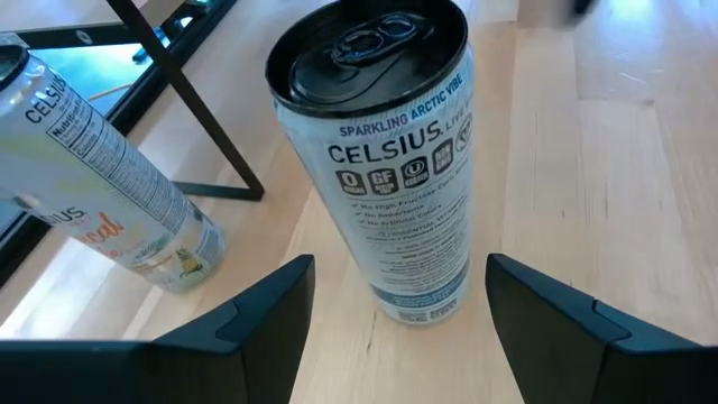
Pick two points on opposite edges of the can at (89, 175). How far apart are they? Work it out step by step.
Actual span ≈ 5.4 cm
Opposite edges: (46, 222), (124, 139)
Apparent span = √((124 − 46)² + (222 − 139)²) = 114 px
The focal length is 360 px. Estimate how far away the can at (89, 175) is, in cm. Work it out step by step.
Distance = focal length × actual span ÷ apparent span = 360 × 5.4 ÷ 114 = 17.1 cm
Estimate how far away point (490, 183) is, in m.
0.245
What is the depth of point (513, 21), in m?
0.344
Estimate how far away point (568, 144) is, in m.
0.249
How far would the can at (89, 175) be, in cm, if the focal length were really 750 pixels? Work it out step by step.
Distance = focal length × actual span ÷ apparent span = 750 × 5.4 ÷ 114 = 35.5 cm
